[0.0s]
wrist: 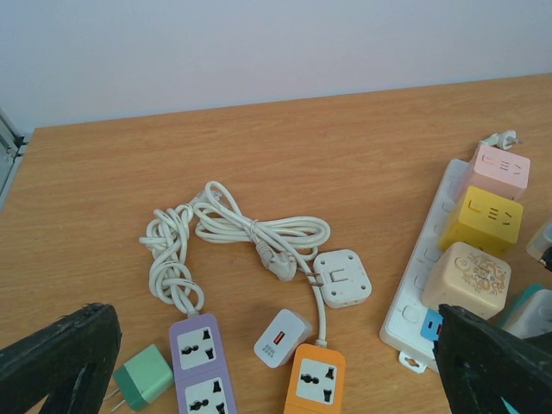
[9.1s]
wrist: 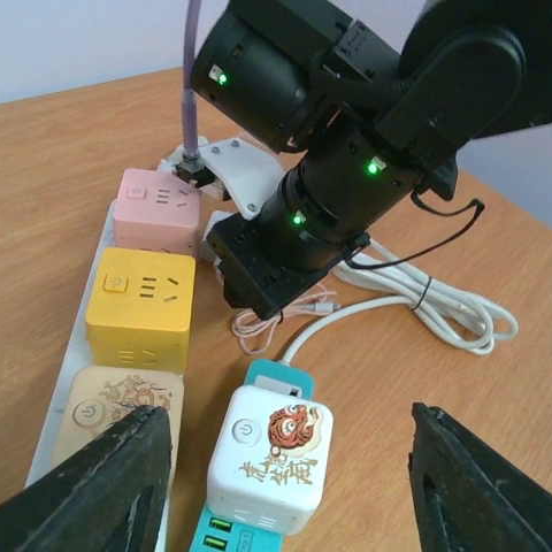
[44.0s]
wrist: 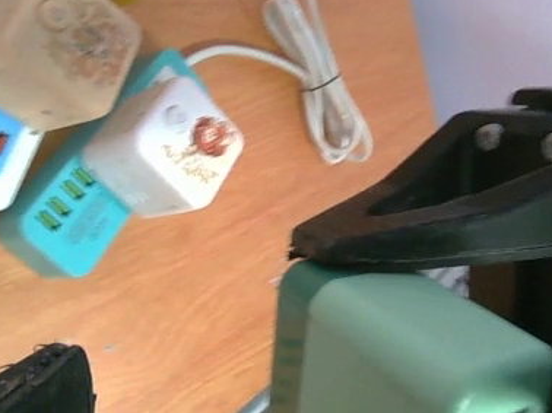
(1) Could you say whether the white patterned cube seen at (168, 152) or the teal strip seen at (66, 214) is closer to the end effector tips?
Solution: white patterned cube
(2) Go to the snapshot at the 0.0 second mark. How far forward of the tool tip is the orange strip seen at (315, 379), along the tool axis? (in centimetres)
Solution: 13.9
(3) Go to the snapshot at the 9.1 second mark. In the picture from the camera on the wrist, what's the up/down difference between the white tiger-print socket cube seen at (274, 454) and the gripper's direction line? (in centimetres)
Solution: down 10.7
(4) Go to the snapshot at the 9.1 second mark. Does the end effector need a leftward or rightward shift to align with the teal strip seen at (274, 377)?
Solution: left
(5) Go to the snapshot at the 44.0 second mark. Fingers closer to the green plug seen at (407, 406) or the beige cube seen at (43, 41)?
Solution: green plug
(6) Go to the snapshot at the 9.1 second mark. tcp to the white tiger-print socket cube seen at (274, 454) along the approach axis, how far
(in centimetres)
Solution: 9.0
